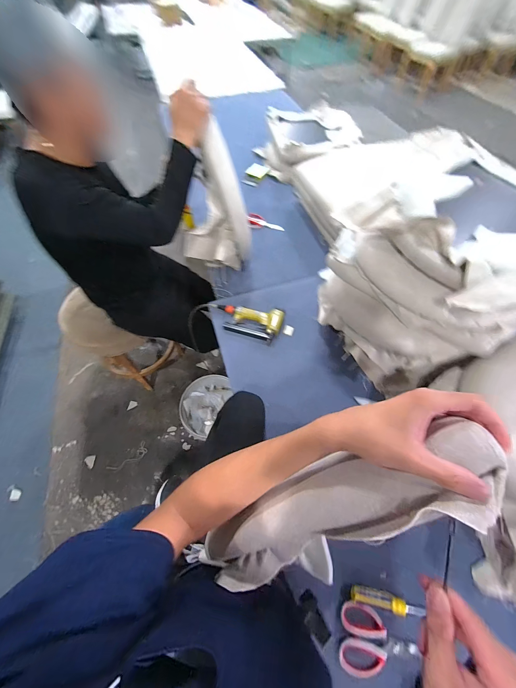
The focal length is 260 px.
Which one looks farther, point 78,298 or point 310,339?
point 78,298

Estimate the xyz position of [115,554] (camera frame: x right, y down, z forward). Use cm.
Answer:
(-13.6, 20.1, 24.6)

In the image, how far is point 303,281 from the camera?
102.6 centimetres

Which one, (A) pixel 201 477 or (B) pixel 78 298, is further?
(B) pixel 78 298

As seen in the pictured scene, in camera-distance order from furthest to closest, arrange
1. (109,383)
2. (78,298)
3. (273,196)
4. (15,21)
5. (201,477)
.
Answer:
(109,383) > (273,196) > (78,298) > (15,21) > (201,477)

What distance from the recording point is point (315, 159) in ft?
3.900

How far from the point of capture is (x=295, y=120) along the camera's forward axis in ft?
4.927

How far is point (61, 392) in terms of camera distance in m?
1.582

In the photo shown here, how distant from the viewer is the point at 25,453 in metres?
1.452

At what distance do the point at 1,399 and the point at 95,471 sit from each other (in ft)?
3.044

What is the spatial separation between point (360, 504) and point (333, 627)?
1.706 ft

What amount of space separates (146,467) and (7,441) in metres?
0.842

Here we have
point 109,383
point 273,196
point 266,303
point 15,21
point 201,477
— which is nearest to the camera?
point 201,477

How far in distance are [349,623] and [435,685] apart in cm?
45.0

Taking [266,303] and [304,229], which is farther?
[304,229]

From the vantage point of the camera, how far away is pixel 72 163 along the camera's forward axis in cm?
70.7

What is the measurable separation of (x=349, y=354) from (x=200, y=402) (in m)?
0.790

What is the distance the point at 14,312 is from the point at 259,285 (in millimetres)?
1898

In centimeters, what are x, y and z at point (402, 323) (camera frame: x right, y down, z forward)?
(37.5, -5.3, 66.9)

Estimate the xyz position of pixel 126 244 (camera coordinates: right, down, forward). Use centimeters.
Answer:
(-49.7, -37.5, 97.5)

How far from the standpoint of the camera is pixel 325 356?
2.744 feet

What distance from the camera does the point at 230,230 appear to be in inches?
32.47

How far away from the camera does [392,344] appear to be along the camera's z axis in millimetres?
715
